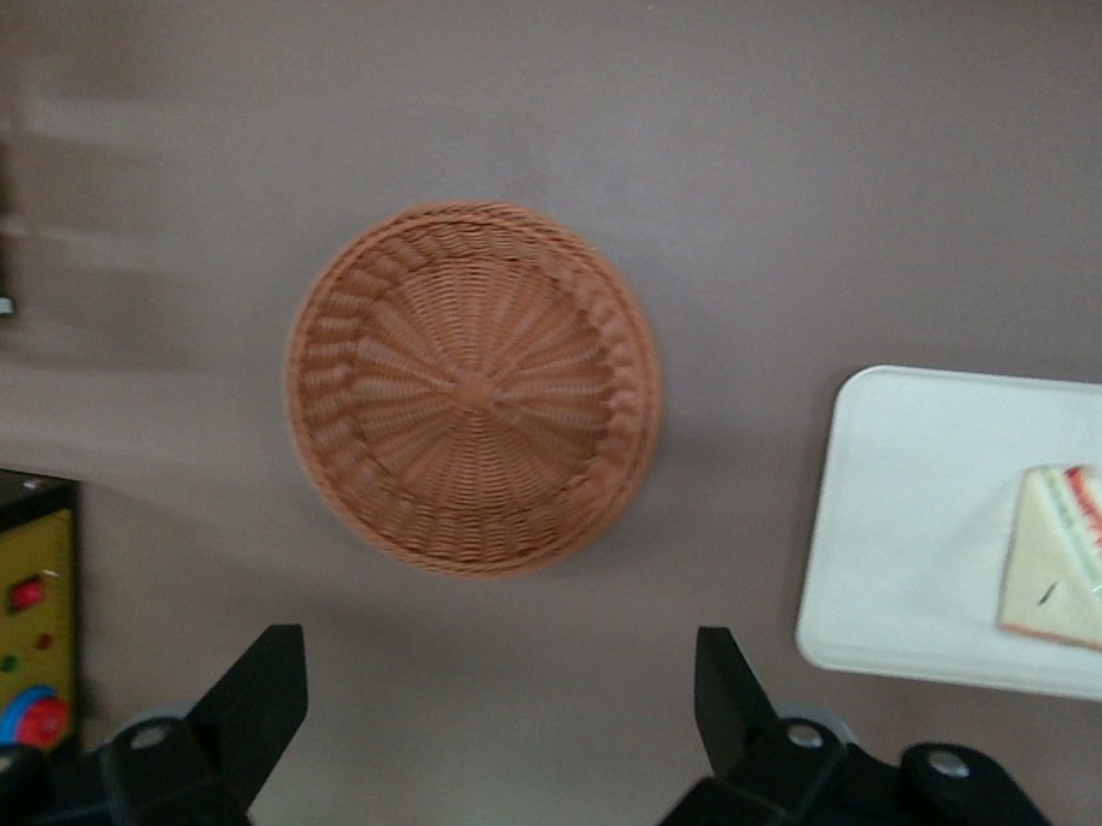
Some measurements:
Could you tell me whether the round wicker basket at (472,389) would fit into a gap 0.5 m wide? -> Yes.
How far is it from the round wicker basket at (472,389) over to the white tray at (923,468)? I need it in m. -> I'd say 0.379 m.
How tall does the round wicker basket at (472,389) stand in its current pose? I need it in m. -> I'd say 0.059 m.
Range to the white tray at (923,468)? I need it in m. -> It's about 0.549 m away.
